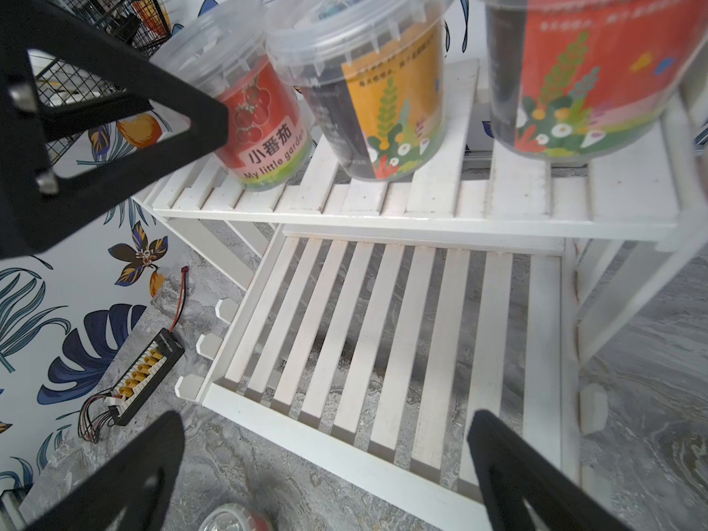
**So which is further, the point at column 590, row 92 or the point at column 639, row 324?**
The point at column 639, row 324

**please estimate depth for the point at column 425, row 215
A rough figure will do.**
0.13 meters

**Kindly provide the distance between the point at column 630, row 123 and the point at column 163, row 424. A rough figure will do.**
0.17 meters

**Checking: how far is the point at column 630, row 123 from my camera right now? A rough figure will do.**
0.10 meters

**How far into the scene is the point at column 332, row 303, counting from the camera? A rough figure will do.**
0.46 meters

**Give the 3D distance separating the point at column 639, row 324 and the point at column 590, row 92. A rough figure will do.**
0.34 meters

